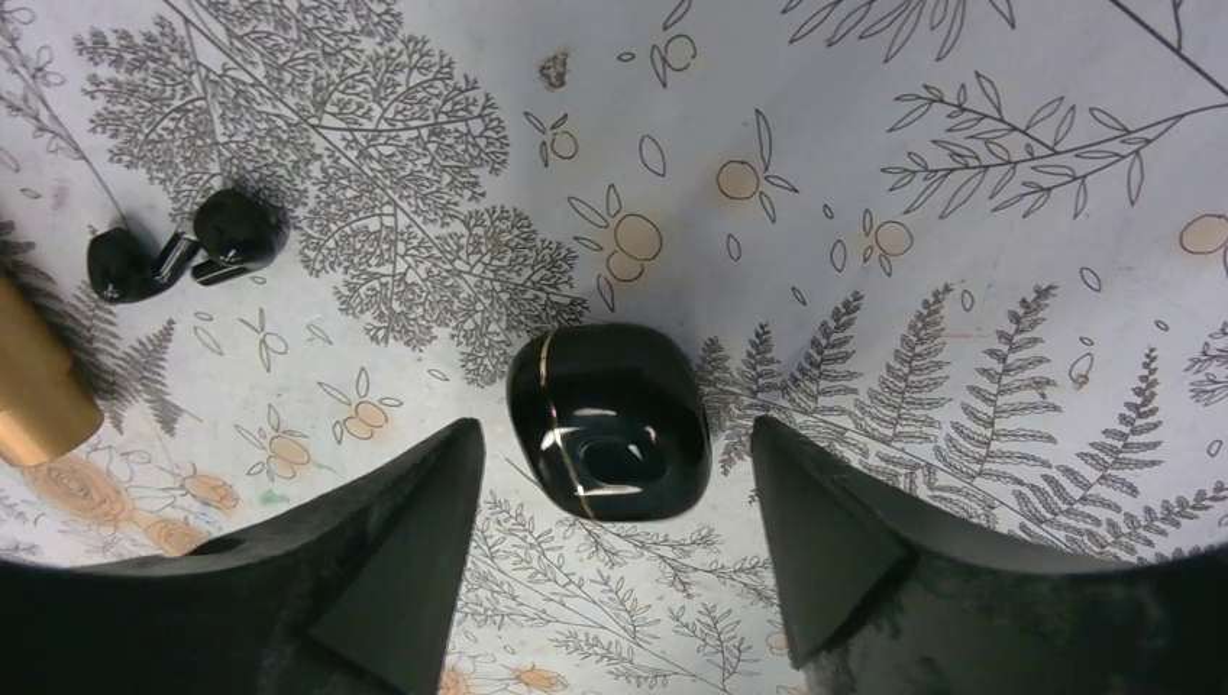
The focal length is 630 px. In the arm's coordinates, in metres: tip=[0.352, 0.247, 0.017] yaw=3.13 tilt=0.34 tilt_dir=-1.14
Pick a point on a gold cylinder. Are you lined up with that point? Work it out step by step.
Gold cylinder: pixel (48, 409)
Spot straight below the gripper: (616, 431)
Offset right in the picture ≈ -0.158 m
Offset up in the picture ≈ -0.008 m, after correcting for the viewing angle (in raw pixels, the point is above the landing spot)
Picture right, in the arm's axes = (cos(yaw), sin(yaw)) = (cos(3.13), sin(3.13)) = (-1.000, 0.012)
Picture up, in the arm's axes = (-sin(yaw), cos(yaw)) = (-0.012, -1.000)
Move = offset right × picture right + offset up × picture up = -0.158 × (-1.000, 0.012) + (-0.008) × (-0.012, -1.000) = (0.158, 0.006) m
New position = tip + move = (0.352, 0.247) + (0.158, 0.006) = (0.510, 0.253) m
Length of the move = √(0.158² + 0.006²) = 0.158 m
Lined up (within 0.02 m)? 0.158 ≥ 0.02, so no
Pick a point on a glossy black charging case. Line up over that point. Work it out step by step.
Glossy black charging case: pixel (603, 390)
Spot straight below the gripper: (616, 431)
Offset right in the picture ≈ -0.001 m
Offset up in the picture ≈ 0.018 m
Picture right, in the arm's axes = (cos(yaw), sin(yaw)) = (cos(3.13), sin(3.13)) = (-1.000, 0.012)
Picture up, in the arm's axes = (-sin(yaw), cos(yaw)) = (-0.012, -1.000)
Move = offset right × picture right + offset up × picture up = -0.001 × (-1.000, 0.012) + 0.018 × (-0.012, -1.000) = (0.001, -0.018) m
New position = tip + move = (0.352, 0.247) + (0.001, -0.018) = (0.353, 0.229) m
Length of the move = √(0.001² + (-0.018)²) = 0.018 m
Already lined up (within 0.02 m)? 0.018 < 0.02, so yes
